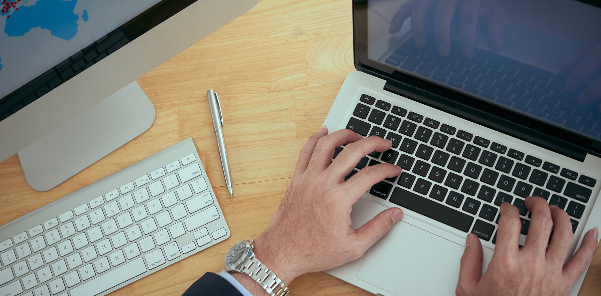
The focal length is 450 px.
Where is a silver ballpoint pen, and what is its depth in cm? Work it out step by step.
Position in the image: (220, 135)
Edges: (211, 89), (230, 195)
Span in pixels = √((230 − 211)² + (195 − 89)²) = 108 px
Actual span ≈ 13.3 cm
Distance from the camera = focal length × actual span / span in pixels = 450 × 13.3 / 108 = 55.4 cm
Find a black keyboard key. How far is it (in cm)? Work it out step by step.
Position in the image: (431, 209)
Edges: (392, 193), (471, 225)
Span in pixels = √((471 − 392)² + (225 − 193)²) = 85 px
Actual span ≈ 8.9 cm
Distance from the camera = focal length × actual span / span in pixels = 450 × 8.9 / 85 = 47.1 cm
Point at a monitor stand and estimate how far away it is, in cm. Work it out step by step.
Position in the image: (87, 137)
Edges: (25, 177), (148, 99)
Span in pixels = √((148 − 25)² + (177 − 99)²) = 146 px
Actual span ≈ 18.3 cm
Distance from the camera = focal length × actual span / span in pixels = 450 × 18.3 / 146 = 56.4 cm
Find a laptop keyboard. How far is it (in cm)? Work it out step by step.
Position in the image: (460, 171)
Edges: (346, 126), (583, 209)
Span in pixels = √((583 − 346)² + (209 − 126)²) = 251 px
Actual span ≈ 26.5 cm
Distance from the camera = focal length × actual span / span in pixels = 450 × 26.5 / 251 = 47.5 cm
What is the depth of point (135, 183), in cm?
53.1
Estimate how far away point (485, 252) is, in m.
0.455
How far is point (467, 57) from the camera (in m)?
0.448
